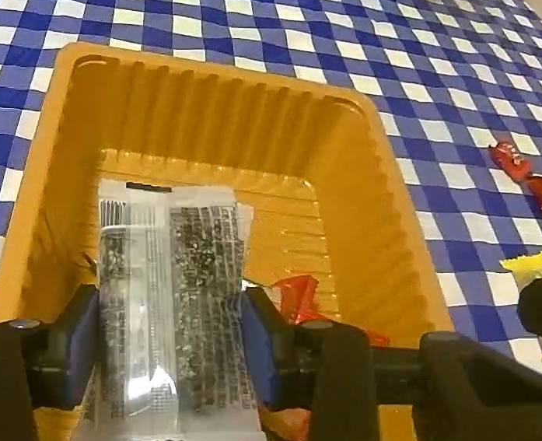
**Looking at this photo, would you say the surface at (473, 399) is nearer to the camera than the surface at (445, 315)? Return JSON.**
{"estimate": true}

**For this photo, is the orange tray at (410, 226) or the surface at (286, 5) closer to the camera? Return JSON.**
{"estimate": "orange tray at (410, 226)"}

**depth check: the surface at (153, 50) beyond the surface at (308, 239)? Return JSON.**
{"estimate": true}

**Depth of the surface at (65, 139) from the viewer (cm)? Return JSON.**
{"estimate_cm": 30}

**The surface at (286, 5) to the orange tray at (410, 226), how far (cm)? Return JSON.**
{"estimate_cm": 35}

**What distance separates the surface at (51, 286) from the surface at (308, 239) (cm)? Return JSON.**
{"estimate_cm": 18}

